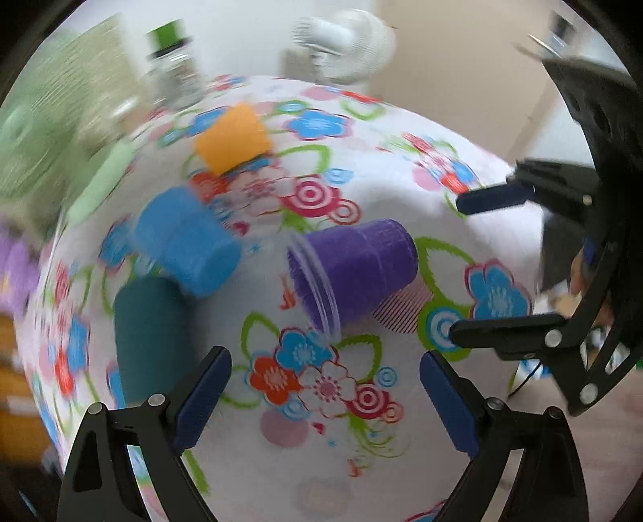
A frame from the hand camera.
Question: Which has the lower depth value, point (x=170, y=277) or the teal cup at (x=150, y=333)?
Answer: teal cup at (x=150, y=333)

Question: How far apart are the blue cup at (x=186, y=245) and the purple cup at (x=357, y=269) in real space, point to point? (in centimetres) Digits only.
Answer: 11.5

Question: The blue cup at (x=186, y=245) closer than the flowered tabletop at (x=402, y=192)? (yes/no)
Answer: yes

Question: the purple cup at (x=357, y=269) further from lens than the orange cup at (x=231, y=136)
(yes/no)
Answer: no

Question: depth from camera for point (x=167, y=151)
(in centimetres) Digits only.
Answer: 27.0

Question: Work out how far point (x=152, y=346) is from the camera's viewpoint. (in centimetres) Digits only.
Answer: 12.9

